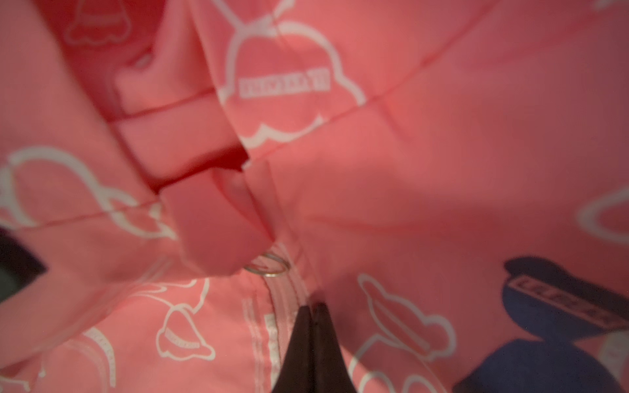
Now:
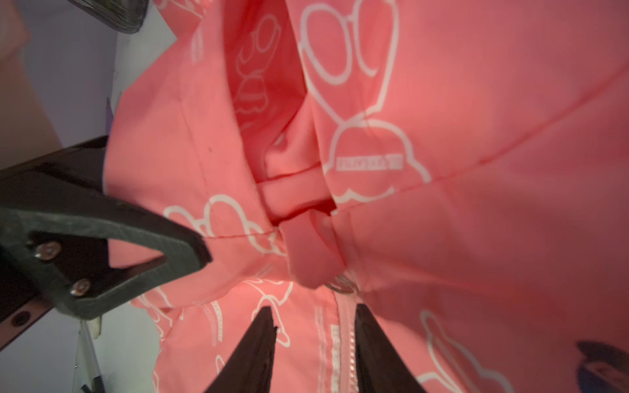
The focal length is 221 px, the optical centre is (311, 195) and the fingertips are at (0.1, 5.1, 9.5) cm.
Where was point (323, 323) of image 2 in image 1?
[255, 316]
